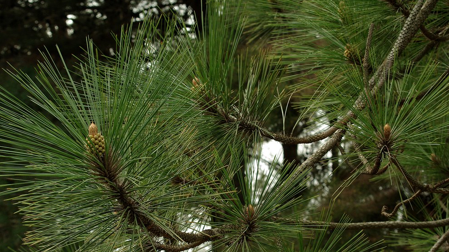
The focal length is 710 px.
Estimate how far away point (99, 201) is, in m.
1.017
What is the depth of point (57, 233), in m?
1.033
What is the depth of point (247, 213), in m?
1.149
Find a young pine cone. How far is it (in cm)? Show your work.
Position in the image: (95, 141)
Endpoints: (91, 122), (99, 155)
Size in pixels = sqrt((99 - 91)^2 + (155 - 122)^2) = 34 px
Real size: about 4.6 cm
Depth = focal length * real size / size in pixels = 710 * 4.6 / 34 = 96.1 cm
